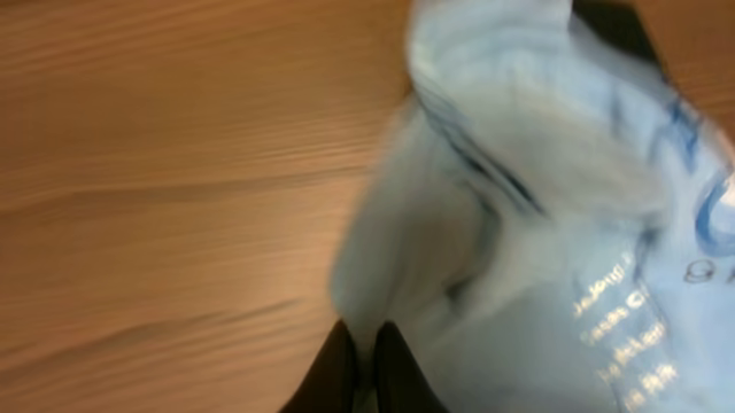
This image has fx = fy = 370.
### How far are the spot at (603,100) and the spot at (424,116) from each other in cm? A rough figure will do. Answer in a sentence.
The 3D distance between the spot at (603,100) and the spot at (424,116) comes to 13cm.

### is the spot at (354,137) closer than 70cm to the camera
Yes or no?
Yes.

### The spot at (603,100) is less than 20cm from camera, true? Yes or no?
No.

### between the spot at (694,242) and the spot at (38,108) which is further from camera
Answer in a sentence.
Between the spot at (694,242) and the spot at (38,108), the object deeper in the scene is the spot at (38,108).

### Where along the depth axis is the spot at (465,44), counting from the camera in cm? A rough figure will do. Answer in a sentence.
In this image, the depth of the spot at (465,44) is roughly 28cm.

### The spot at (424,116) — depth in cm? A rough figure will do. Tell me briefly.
The spot at (424,116) sits 28cm from the camera.

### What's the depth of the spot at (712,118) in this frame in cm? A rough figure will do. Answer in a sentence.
The distance between the lens and the spot at (712,118) is 27cm.

